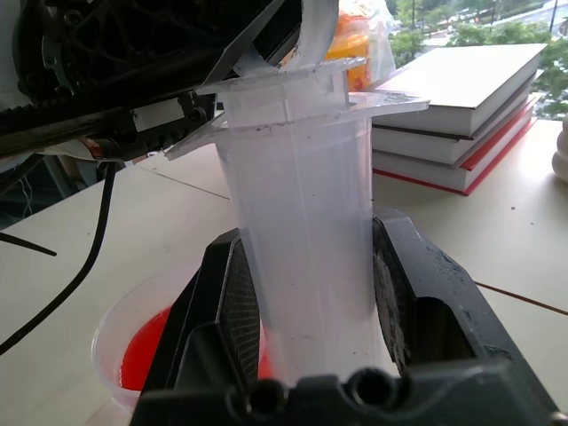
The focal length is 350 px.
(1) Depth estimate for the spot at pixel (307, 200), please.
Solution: ~7.8 centimetres
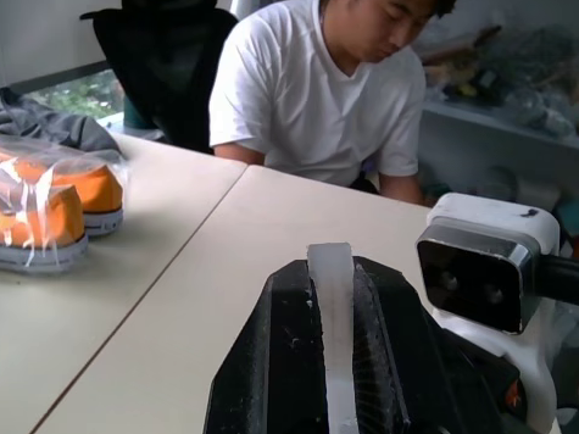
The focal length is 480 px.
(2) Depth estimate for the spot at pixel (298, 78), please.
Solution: ~93.9 centimetres
